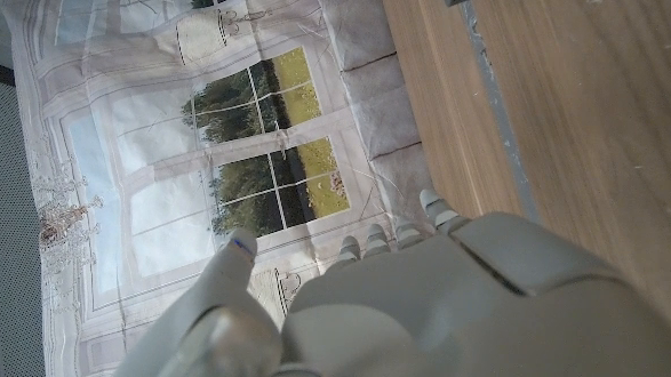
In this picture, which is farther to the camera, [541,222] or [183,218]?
[183,218]

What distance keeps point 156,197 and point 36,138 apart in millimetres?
368

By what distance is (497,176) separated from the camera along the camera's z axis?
260 millimetres

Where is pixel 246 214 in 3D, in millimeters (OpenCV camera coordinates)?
(-164, 44, 472)

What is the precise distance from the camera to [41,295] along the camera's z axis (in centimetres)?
55.3

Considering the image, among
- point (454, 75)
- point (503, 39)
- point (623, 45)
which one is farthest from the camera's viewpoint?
point (454, 75)

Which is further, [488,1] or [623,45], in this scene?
[488,1]

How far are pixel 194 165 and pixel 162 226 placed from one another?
0.12 m

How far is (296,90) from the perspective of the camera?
1.776ft

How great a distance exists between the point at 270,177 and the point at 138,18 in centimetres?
51.5

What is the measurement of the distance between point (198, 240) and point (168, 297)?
109mm

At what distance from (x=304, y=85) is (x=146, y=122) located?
1.075ft

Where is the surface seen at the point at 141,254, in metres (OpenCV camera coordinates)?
(-0.365, 0.114, 0.482)

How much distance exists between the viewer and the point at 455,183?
1.232ft

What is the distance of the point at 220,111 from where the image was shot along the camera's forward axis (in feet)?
1.76

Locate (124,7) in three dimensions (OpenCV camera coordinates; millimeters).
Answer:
(-520, -409, 638)

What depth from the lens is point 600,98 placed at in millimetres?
140

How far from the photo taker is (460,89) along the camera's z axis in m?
0.29

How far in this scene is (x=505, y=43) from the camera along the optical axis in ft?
0.67

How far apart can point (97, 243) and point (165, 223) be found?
0.19 meters

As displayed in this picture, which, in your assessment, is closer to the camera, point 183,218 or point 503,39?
point 503,39

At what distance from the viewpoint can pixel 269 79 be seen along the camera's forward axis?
1.804ft

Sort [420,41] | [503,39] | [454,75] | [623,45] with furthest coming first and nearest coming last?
[420,41] → [454,75] → [503,39] → [623,45]
